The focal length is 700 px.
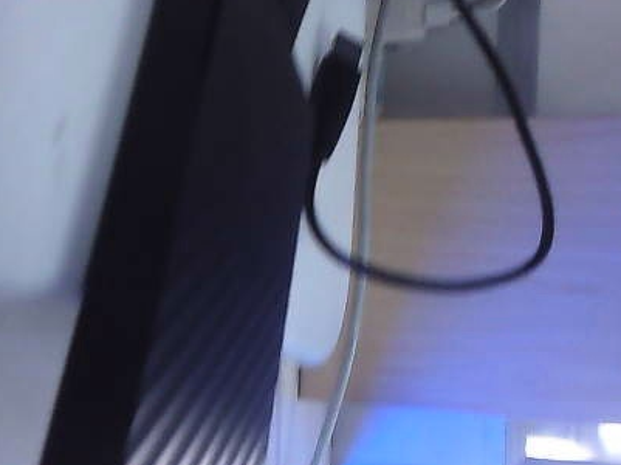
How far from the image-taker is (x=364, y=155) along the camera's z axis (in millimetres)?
510

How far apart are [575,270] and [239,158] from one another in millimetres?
377

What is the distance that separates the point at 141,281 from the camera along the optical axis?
0.378ft

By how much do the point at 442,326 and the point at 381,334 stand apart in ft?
0.14

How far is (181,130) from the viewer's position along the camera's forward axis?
12.6 centimetres

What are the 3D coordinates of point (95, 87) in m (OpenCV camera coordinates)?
(-0.035, -0.024, 0.116)

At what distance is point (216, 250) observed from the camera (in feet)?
0.45

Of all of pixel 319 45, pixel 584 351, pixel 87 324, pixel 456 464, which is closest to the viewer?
pixel 87 324

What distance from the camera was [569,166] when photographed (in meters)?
0.48

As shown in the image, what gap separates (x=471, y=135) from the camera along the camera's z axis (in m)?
0.50

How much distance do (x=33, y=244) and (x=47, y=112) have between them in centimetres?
1.9

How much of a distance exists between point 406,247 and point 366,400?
0.367ft

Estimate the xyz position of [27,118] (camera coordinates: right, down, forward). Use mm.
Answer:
(-40, -16, 99)

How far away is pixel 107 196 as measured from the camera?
4.73 inches

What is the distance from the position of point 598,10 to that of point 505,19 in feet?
0.25

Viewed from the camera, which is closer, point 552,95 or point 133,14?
point 133,14

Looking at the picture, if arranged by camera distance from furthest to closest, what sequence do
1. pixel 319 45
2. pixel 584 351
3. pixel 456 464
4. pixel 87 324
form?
pixel 456 464, pixel 584 351, pixel 319 45, pixel 87 324

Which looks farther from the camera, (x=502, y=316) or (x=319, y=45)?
(x=502, y=316)

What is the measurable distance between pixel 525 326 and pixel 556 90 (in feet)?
0.79

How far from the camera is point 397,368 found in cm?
48.7

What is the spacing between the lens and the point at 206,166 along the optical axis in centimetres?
13.3

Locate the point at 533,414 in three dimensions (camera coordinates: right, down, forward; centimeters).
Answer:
(14.8, 12.1, 46.5)

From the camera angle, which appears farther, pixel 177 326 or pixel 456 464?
pixel 456 464
